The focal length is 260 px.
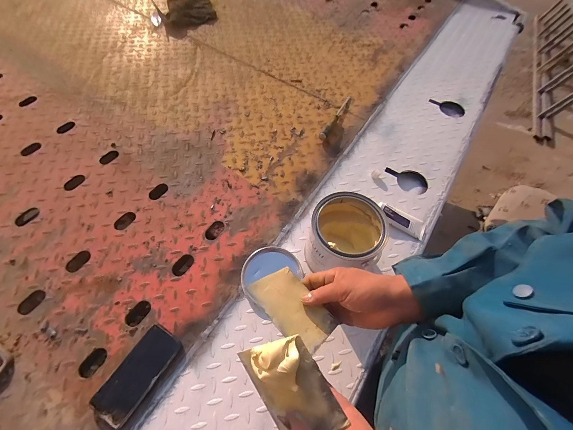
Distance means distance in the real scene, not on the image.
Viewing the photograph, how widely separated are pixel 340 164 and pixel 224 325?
53.2 centimetres

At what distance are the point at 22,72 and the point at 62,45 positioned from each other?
0.196 m

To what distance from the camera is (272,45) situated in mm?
1074

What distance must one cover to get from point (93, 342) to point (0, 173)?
567mm

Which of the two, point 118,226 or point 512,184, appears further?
point 512,184

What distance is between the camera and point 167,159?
2.487ft

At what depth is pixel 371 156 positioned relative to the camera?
2.640 ft

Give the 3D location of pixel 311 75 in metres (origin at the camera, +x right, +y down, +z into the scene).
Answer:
(0.093, -0.522, 0.985)

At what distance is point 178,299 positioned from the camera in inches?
22.52

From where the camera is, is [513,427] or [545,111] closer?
[513,427]

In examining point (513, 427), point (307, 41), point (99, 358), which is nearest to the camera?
point (513, 427)

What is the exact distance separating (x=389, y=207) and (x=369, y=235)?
0.162 metres

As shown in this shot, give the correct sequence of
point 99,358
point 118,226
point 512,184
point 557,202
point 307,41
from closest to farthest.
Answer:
point 557,202 < point 99,358 < point 118,226 < point 307,41 < point 512,184

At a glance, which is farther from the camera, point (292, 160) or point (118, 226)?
point (292, 160)

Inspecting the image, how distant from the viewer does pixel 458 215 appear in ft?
5.377

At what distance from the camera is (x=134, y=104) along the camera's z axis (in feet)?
2.851

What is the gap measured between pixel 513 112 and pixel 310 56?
202.6 cm

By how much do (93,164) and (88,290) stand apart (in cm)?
36.8

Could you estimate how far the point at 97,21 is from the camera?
1.134 m

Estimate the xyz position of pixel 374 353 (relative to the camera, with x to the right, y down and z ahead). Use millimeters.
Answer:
(179, 281, 533)

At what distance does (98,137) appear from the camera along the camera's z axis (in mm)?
788

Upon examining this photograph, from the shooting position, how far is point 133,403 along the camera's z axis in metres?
0.472

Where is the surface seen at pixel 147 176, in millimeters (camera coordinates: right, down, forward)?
(-385, -108, 726)
